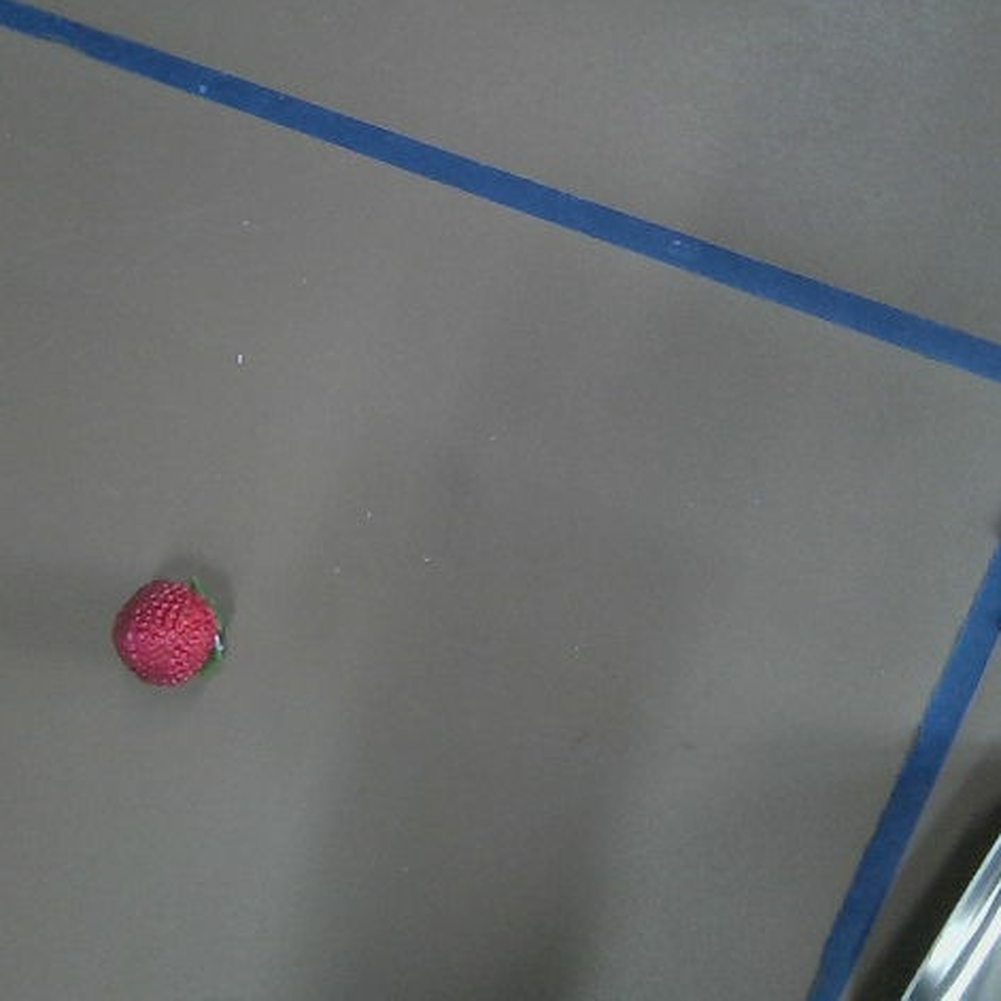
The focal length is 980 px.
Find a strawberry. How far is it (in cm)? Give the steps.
Position in the image: (168, 628)
Edge pixels: (124, 658), (211, 605)
Span in the image = √((211 − 124)² + (658 − 605)²) = 102 px
Physical span ≈ 3.0 cm
Distance = focal length × physical span ÷ span in the image = 980 × 3.0 ÷ 102 = 28.8 cm
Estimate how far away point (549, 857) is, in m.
0.300
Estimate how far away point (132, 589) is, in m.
0.325
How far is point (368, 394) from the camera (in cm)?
31.3
